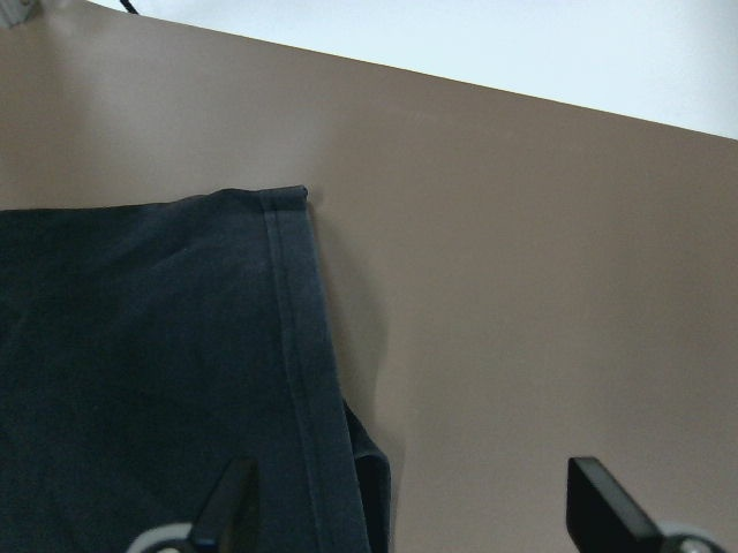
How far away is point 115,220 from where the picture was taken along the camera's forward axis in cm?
29.3

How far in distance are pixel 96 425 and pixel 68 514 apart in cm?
3.8

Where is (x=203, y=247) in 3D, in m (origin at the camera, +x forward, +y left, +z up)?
(0.293, 0.092, 0.015)

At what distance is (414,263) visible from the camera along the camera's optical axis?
1.014 feet

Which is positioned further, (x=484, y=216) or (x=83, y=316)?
(x=484, y=216)

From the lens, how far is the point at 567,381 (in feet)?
0.946

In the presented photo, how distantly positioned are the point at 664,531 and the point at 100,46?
0.393 meters

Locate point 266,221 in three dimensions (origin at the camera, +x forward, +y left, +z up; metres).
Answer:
(0.305, 0.059, 0.030)

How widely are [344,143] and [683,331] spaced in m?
0.235

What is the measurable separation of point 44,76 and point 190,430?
24.5 centimetres

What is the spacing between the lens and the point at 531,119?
38.0cm

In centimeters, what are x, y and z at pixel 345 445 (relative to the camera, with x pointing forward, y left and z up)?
(25.5, 1.2, -8.2)

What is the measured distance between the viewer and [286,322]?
0.281m

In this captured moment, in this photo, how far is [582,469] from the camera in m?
0.127

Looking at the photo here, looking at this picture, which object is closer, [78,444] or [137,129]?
[78,444]

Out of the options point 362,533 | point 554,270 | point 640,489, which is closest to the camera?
point 362,533

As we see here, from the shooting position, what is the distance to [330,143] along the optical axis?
34.1 cm

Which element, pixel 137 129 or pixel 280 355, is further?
pixel 137 129

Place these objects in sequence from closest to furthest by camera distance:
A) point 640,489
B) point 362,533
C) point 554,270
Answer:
point 362,533, point 640,489, point 554,270

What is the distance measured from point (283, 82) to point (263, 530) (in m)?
0.272

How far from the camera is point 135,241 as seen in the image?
0.949ft

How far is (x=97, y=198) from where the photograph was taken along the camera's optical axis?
11.72 inches
